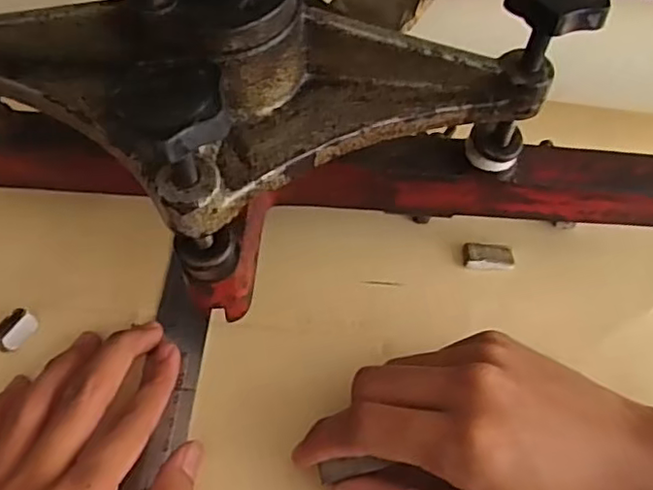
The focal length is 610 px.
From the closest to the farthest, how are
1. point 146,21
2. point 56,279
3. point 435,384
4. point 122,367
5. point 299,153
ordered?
point 146,21 < point 299,153 < point 435,384 < point 122,367 < point 56,279

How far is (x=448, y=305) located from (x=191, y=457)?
0.14 meters

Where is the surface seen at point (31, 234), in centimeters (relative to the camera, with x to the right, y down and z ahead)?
(-15.8, -0.7, 33.6)

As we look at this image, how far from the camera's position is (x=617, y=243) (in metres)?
0.34

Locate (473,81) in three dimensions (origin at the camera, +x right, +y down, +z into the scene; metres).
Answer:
(0.058, -0.065, 0.234)

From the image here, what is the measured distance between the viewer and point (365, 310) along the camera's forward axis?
0.32 meters

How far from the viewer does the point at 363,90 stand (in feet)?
0.78

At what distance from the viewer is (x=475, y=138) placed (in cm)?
27.2

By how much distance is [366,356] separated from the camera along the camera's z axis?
31.1 centimetres

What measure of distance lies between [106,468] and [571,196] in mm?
231

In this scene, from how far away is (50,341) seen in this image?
1.020ft

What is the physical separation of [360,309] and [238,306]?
0.244 feet

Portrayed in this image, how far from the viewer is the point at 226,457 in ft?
0.94

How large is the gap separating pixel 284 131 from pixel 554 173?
0.441 ft

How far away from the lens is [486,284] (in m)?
0.33

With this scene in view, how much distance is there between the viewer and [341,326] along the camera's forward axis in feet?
1.05

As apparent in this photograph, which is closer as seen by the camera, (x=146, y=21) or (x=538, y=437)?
(x=146, y=21)

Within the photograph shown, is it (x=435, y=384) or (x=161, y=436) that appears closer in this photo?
(x=435, y=384)

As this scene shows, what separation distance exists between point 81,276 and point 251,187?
0.15 m

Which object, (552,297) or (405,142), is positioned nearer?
(405,142)

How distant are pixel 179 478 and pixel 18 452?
0.06 m

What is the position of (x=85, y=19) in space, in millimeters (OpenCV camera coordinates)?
(-90, -85, 224)

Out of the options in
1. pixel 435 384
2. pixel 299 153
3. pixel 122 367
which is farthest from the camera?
pixel 122 367
